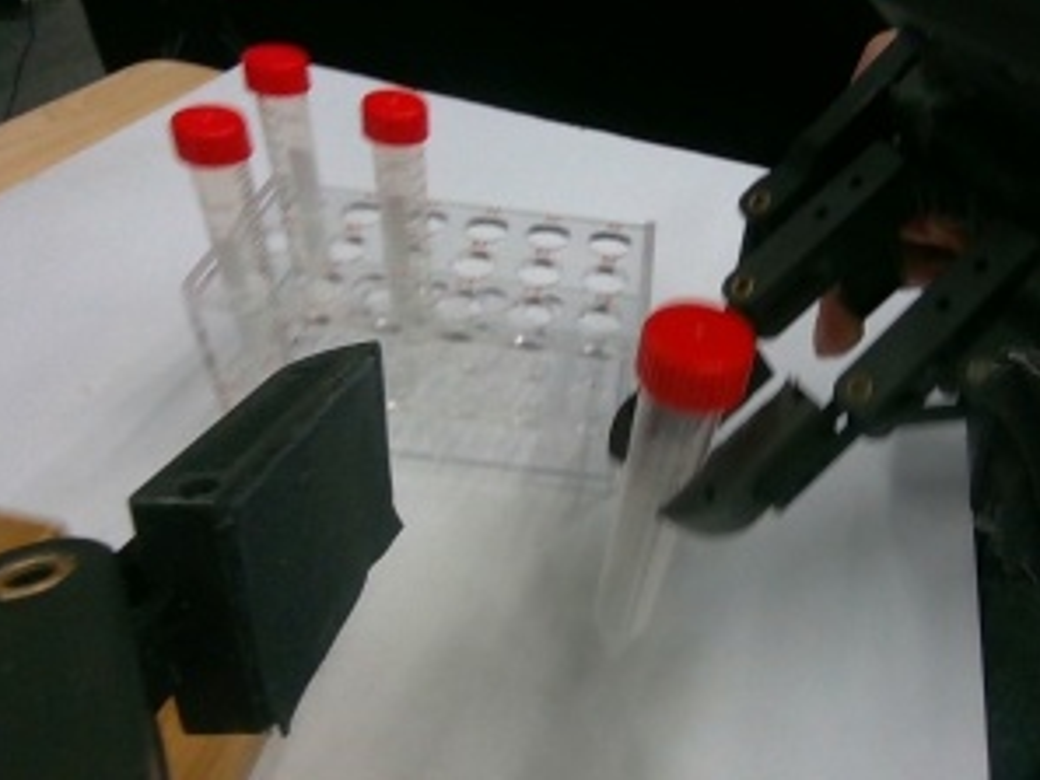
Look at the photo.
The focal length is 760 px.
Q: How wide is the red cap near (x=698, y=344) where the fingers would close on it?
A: 0.8 in
